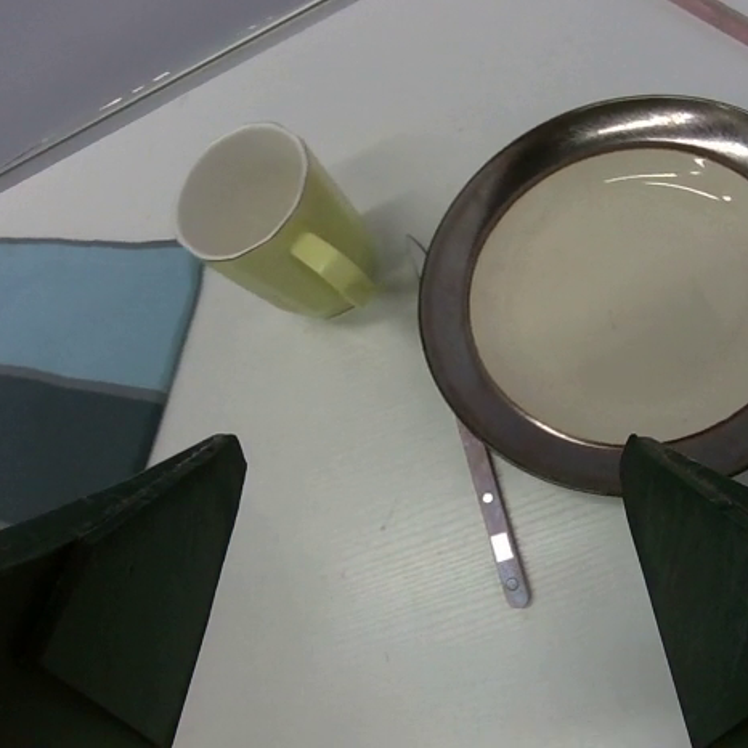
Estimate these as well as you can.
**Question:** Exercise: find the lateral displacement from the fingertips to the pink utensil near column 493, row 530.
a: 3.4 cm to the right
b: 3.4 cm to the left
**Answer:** a

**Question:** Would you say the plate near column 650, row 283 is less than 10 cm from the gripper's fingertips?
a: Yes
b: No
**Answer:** b

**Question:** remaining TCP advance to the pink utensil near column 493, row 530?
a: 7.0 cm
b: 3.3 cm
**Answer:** a

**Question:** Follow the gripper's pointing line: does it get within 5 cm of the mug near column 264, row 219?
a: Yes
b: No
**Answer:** b

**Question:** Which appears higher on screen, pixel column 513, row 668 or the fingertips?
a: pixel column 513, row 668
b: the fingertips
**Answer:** b

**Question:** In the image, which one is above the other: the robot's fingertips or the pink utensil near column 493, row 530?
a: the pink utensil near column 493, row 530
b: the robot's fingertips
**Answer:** b

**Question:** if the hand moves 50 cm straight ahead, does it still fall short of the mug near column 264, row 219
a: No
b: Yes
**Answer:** a

